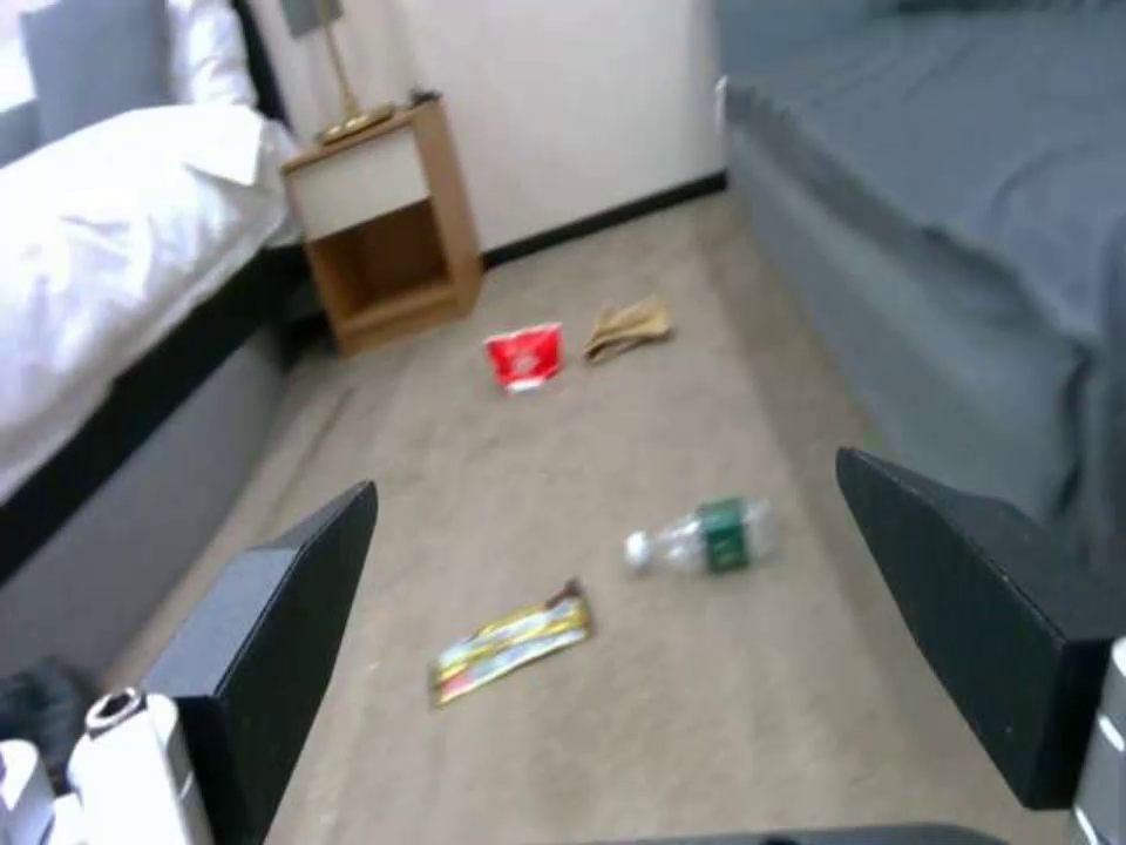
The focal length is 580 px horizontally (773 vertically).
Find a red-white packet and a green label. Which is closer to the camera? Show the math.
Red-white packet: pixel (526, 356), depth ≈ 123.4 cm
Green label: pixel (721, 518), depth ≈ 69.5 cm
Comparison: 69.5 < 123.4
Closer: green label
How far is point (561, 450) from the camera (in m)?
1.02
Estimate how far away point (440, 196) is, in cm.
161.4
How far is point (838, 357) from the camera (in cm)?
84.5
